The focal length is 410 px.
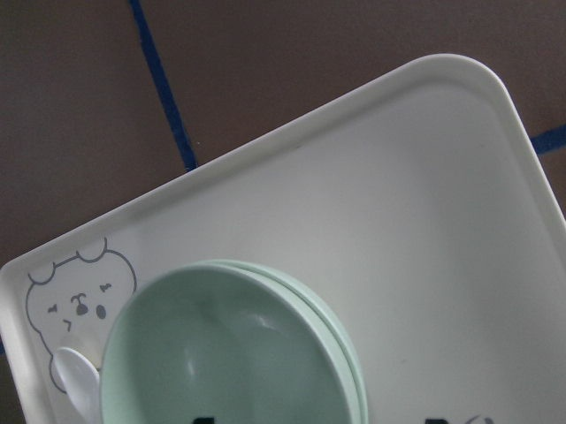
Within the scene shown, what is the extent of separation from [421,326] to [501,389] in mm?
48

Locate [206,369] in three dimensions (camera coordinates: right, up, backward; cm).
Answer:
(-4.6, -9.4, -24.1)

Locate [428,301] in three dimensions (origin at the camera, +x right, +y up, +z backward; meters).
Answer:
(0.076, -0.048, -0.216)

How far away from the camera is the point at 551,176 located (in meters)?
0.197

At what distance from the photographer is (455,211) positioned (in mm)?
210

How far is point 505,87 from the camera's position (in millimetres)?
203

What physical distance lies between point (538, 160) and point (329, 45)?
12.5 centimetres

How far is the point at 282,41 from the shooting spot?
0.800ft

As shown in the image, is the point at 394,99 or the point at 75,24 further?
the point at 75,24

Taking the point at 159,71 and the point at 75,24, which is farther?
the point at 75,24

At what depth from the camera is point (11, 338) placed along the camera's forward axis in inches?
12.54

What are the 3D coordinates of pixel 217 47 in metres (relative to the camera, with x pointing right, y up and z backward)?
(-0.042, 0.104, -0.259)

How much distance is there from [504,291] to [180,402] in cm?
18.8

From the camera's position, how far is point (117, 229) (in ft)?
0.942

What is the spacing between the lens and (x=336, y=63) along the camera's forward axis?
0.233m

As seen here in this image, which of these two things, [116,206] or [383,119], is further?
[116,206]

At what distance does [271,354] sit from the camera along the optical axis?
9.22 inches

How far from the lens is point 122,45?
285 mm

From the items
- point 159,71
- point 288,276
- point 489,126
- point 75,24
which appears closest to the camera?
point 489,126

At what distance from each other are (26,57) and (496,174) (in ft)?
1.122

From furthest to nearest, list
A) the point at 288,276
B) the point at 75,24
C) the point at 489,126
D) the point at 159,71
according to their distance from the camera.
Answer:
the point at 75,24 → the point at 159,71 → the point at 288,276 → the point at 489,126

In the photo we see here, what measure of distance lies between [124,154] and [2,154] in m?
0.124

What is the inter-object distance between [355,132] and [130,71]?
165 millimetres
